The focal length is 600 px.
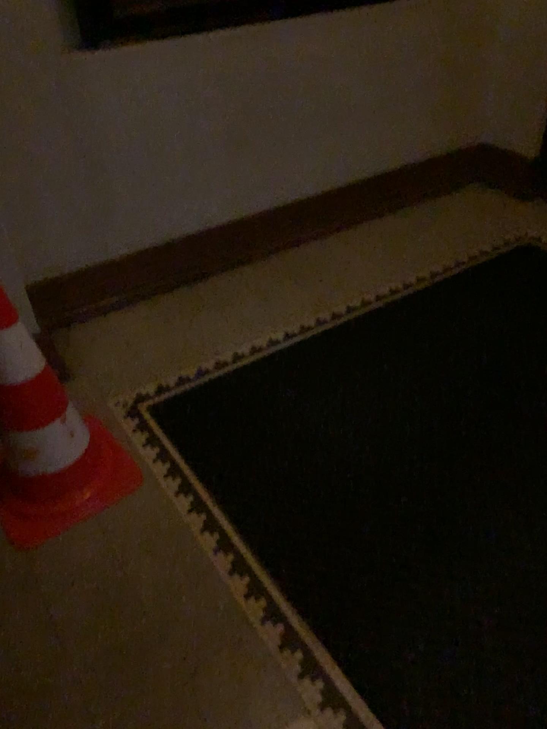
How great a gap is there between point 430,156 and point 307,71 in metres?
0.99

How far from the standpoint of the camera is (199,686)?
1354mm

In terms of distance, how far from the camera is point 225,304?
260 cm

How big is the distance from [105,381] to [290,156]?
1336mm

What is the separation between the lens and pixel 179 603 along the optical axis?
1.52m

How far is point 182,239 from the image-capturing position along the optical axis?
8.65 ft

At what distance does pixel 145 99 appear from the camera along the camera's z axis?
224cm

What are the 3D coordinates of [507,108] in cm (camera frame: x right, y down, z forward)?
(123, -130, 316)

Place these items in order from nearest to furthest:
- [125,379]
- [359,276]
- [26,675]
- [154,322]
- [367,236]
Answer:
[26,675]
[125,379]
[154,322]
[359,276]
[367,236]

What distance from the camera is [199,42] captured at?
7.35 ft

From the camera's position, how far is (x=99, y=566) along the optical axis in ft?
5.27

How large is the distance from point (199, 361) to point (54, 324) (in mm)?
638

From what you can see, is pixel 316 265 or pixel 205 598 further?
pixel 316 265

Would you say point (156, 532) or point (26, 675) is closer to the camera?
point (26, 675)

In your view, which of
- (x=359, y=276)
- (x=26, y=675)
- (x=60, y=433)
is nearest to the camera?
(x=26, y=675)

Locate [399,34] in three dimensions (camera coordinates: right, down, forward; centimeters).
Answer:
(57, -146, 273)

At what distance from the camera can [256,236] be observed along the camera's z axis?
2.84m

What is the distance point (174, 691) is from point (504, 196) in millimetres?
2955

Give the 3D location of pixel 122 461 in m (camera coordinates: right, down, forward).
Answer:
(-0.47, 0.33, 1.89)

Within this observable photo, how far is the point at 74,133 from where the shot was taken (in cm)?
216

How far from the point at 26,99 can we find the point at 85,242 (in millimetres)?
557

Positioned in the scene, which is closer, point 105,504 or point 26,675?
point 26,675

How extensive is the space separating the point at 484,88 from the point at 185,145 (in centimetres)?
176
